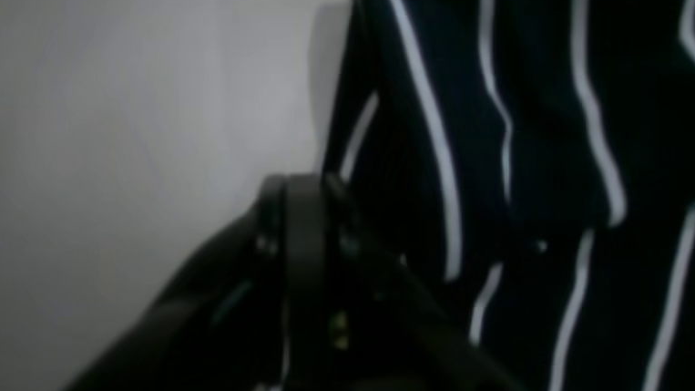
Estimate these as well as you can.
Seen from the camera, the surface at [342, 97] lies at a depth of 6.4 inches.
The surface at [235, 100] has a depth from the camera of 6.7 inches.
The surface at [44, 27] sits 7.3 inches from the camera.
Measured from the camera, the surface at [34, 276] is 6.6 inches away.
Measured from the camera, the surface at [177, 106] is 6.8 inches away.
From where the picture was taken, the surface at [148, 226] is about 6.6 inches away.
